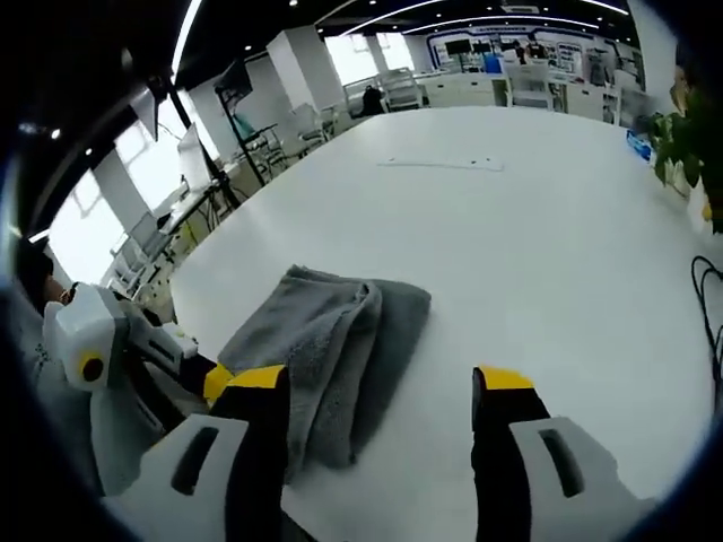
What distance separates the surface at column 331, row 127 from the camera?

335.6 cm

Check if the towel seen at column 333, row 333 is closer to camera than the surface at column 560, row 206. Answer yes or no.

Yes

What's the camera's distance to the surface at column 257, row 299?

33.5 cm

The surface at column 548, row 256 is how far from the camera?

22.4 cm

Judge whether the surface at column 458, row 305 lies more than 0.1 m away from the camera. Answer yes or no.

Yes

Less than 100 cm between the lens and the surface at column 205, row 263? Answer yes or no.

Yes

